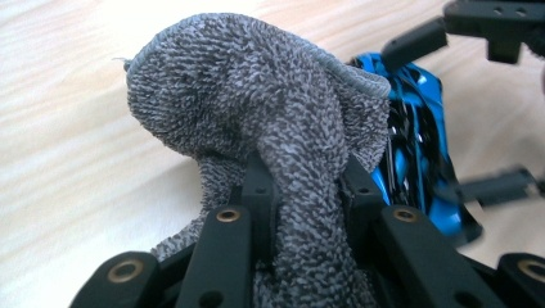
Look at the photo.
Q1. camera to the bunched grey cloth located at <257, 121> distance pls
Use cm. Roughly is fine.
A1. 9 centimeters

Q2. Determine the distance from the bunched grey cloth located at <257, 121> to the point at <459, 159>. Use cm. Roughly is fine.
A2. 18 centimeters

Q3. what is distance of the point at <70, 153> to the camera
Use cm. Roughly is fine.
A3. 16 centimeters

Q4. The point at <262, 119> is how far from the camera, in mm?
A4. 85 millimeters

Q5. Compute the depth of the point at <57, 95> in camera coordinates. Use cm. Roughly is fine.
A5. 18 centimeters

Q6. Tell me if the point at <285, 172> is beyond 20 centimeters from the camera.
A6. No

